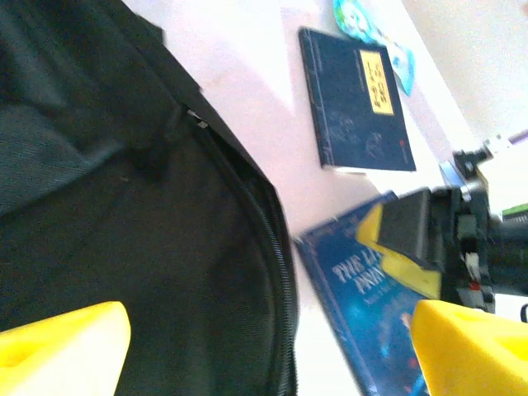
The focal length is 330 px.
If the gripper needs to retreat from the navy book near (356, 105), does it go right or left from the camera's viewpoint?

Left

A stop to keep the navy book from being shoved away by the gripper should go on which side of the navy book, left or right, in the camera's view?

Right

